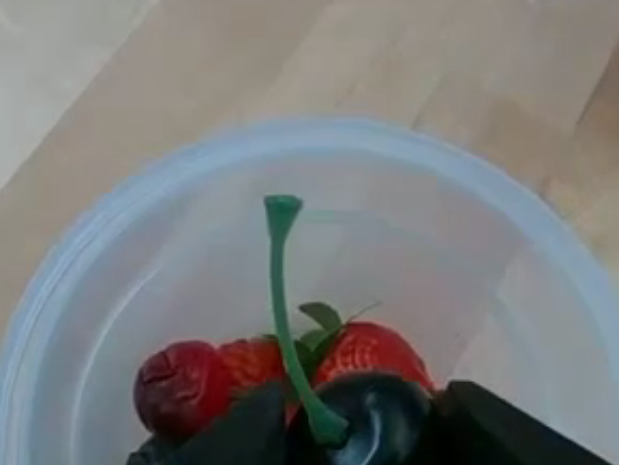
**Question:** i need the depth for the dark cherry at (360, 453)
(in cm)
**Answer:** about 9.2 cm

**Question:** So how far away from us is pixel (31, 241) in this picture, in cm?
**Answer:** about 20.1 cm

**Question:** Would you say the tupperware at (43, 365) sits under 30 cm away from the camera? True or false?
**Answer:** true

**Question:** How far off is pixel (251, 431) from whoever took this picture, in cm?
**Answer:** about 8.3 cm

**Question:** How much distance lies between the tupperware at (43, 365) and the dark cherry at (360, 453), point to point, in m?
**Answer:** about 0.057 m

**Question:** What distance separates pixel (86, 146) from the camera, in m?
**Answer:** about 0.215 m

